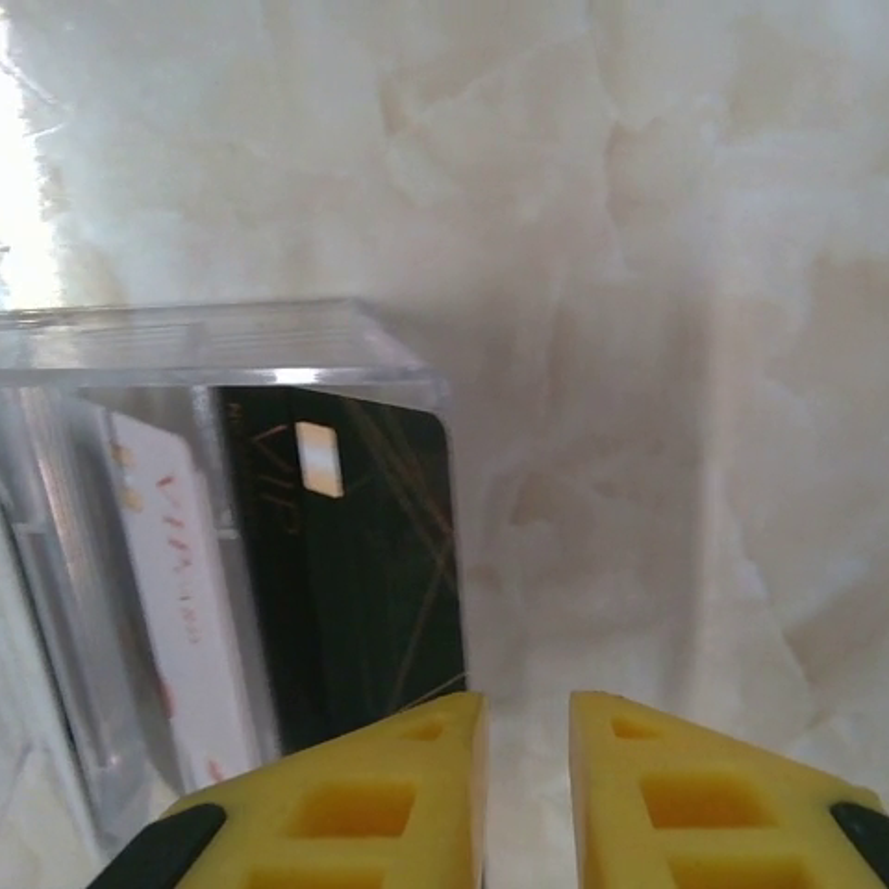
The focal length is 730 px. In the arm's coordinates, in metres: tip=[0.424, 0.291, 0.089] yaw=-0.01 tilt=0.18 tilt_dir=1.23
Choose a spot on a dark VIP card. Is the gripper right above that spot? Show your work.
Dark VIP card: at (343, 480)
Where the gripper would land: (508, 514)
Error right in the picture ≈ -0.025 m
Error up in the picture ≈ 0.026 m
Picture right, in the arm's axes = (cos(yaw), sin(yaw)) = (cos(-0.01), sin(-0.01)) = (1.000, -0.010)
Picture up, in the arm's axes = (-sin(yaw), cos(yaw)) = (0.010, 1.000)
Move = error right × picture right + error up × picture up = -0.025 × (1.000, -0.010) + 0.026 × (0.010, 1.000) = (-0.025, 0.026) m
Goal = tip + move = (0.424, 0.291) + (-0.025, 0.026) = (0.399, 0.317) m
Length of the move = √((-0.025)² + 0.026²) = 0.036 m
Lined up (within 0.02 m)? 0.036 ≥ 0.02, so no
